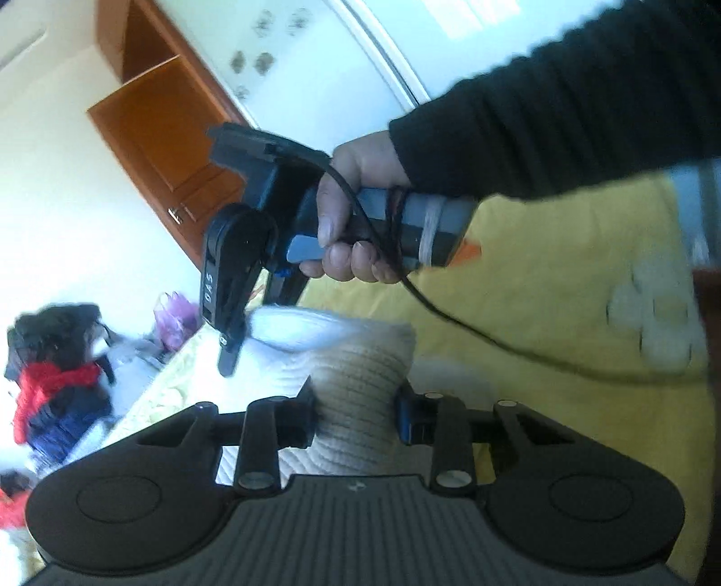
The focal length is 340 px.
If I'm looking through this camera, how far away is the wooden door at (171,149)?
Looks like 203.0cm.
From the camera, how far is the white wardrobe at (361,68)?
79.1cm from the camera.
Give me the direct distance from the wooden door at (171,149) to point (126,92).
Around 65.6cm.
Camera distance of the yellow flowered bed at (563,325)?
Close to 21.6cm.
